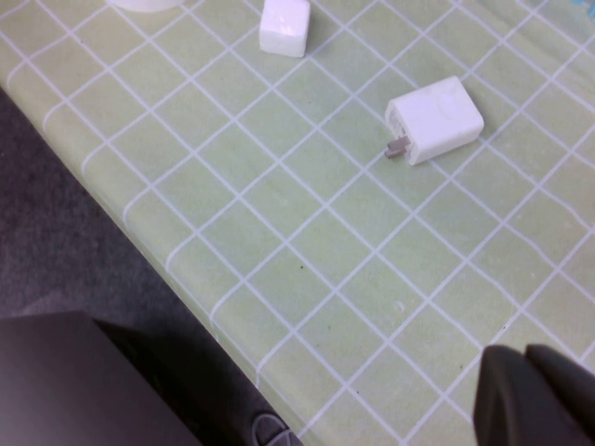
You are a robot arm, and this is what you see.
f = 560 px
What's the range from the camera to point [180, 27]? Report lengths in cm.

~43.9 centimetres.

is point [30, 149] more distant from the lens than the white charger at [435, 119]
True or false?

True.

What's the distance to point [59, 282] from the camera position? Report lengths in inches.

~41.5 inches.

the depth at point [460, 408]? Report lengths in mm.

~352 millimetres.

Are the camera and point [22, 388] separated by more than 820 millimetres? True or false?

False.

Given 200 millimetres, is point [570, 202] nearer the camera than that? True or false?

False.

